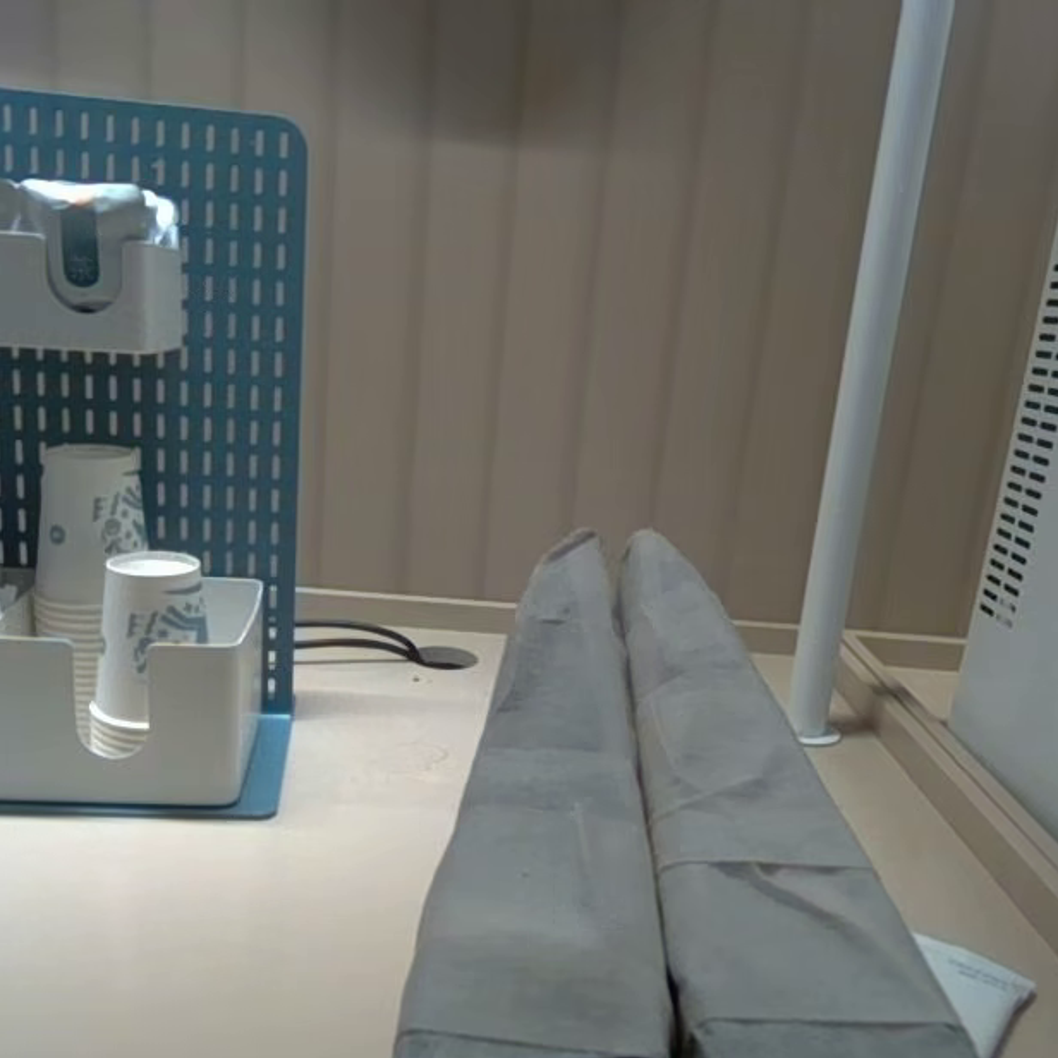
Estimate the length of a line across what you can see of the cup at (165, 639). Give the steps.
Physical size ≈ 5.1 cm
Edge pixels: (103, 634), (199, 642)
Apparent size = sqrt((199 - 103)^2 + (642 - 634)^2) = 96 px
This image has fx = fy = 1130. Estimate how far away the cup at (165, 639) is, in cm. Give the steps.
Distance from the camera = focal length * physical size / apparent size = 1130 * 5.1 / 96 = 60.0 cm
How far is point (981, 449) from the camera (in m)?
1.004
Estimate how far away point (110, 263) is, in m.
0.597
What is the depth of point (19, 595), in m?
0.685
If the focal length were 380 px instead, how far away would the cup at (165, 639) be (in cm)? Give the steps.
Distance from the camera = focal length * physical size / apparent size = 380 * 5.1 / 96 = 20.2 cm
